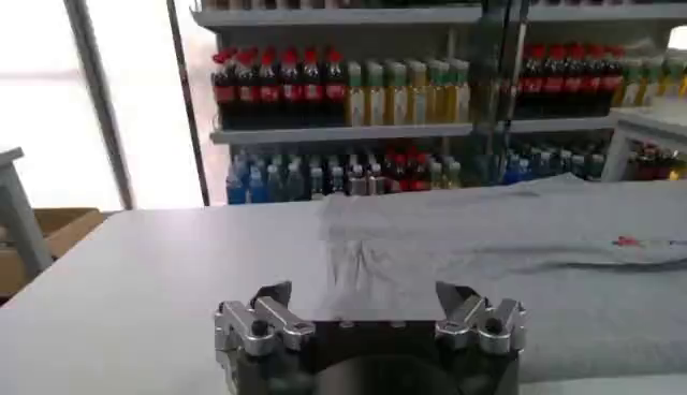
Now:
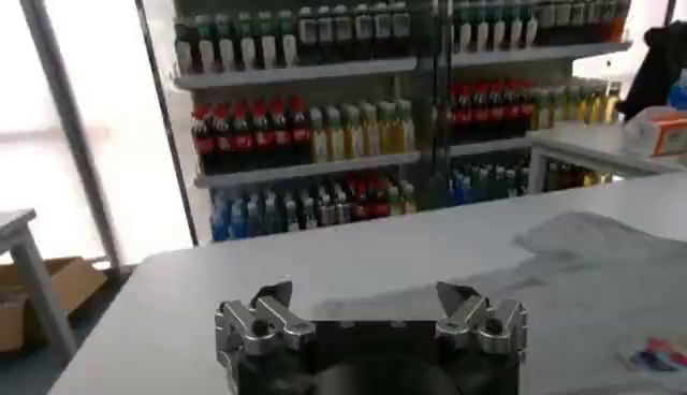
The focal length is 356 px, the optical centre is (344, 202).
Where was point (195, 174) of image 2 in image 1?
[212, 129]
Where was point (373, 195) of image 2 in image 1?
[411, 170]
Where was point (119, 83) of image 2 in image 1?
[142, 22]
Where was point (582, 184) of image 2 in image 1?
[667, 177]
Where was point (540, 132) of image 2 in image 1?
[632, 110]
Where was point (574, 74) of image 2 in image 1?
[671, 45]
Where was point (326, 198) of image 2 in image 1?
[358, 168]
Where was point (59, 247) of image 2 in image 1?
[77, 197]
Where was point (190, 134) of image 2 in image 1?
[209, 81]
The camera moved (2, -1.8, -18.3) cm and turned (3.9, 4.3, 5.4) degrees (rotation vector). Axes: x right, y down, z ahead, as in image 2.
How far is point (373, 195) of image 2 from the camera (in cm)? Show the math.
Same point in image 1: (411, 170)
Lens distortion: small
Without the rotation = (411, 170) rotated by (-3.9, -4.3, -5.4) degrees = (381, 190)
Parallax in x = 381 - 373 = 8 px, too small to triangulate
Depth ~ 148.3 cm
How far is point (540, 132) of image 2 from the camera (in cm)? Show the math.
Same point in image 1: (632, 110)
Lens distortion: small
Without the rotation = (632, 110) rotated by (-3.9, -4.3, -5.4) degrees = (578, 116)
Parallax in x = 578 - 540 = 38 px
Pixels from centre = 578 - 344 = 234 px
Depth = (focal length * move right - pixels from centre * move ahead) / parallax = (356 * 2 - 234 * (-18.3)) / 38 = (712 - (-4282.2)) / 38 = 4994.2 / 38 = 131.4 cm
